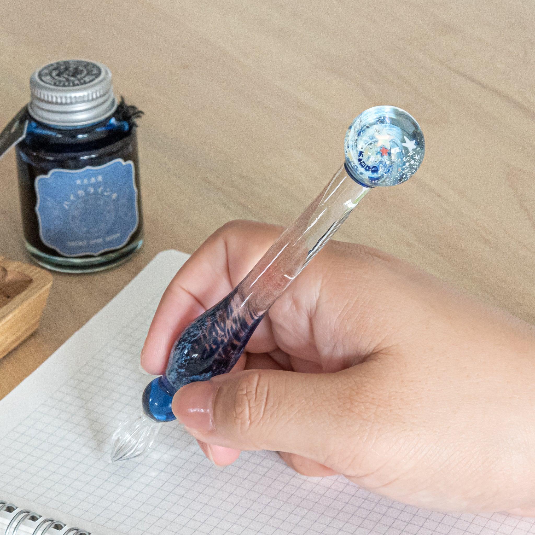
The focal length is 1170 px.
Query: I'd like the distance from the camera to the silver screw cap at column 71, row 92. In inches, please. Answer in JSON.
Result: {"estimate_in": 15.5}
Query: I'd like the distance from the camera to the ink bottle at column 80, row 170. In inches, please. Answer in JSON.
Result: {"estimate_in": 16.1}
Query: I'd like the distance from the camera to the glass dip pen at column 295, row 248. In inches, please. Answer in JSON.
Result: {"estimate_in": 12.9}
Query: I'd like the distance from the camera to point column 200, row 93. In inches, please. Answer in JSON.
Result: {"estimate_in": 21.7}
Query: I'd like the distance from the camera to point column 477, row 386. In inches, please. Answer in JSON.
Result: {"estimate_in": 13.3}
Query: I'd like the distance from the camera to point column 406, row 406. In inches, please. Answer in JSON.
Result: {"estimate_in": 13.0}
